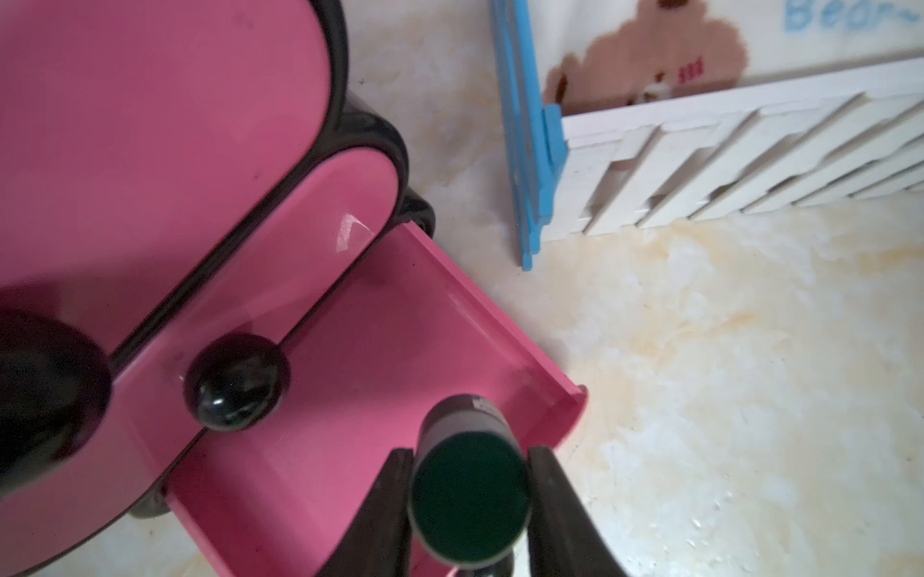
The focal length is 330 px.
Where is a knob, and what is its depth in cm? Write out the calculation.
Pixel: (235, 385)
Endpoints: (209, 345), (263, 417)
Size in pixels = √((263 − 209)² + (417 − 345)²) = 90 px
Real size ≈ 2.8 cm
Distance = focal length × real size / size in pixels = 330 × 2.8 / 90 = 10.3 cm
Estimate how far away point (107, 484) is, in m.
0.109
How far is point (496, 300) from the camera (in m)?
0.205
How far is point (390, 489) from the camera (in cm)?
7.7
